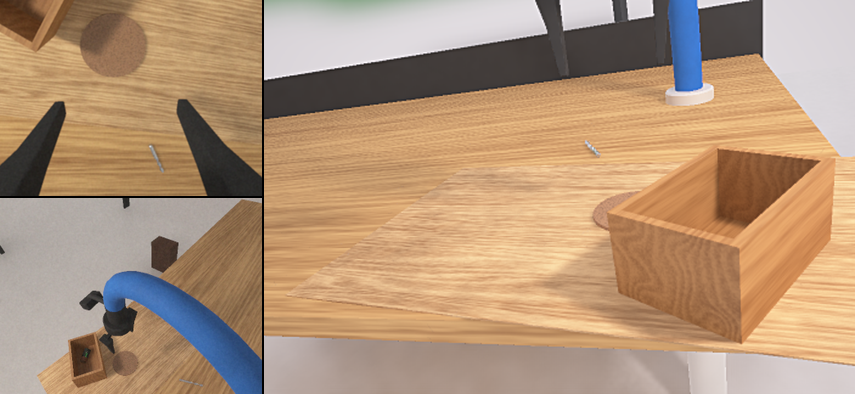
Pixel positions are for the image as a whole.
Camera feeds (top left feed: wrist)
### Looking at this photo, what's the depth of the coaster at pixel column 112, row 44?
0.280 meters.

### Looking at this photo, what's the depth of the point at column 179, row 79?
0.322 meters.

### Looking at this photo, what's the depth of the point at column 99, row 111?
0.343 meters.

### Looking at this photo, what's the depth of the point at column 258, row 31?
0.290 meters.

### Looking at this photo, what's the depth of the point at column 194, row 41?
0.291 meters.

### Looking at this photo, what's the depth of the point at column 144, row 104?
0.342 meters.

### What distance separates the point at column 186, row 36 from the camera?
0.285 meters.

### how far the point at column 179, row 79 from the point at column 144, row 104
0.071 meters.

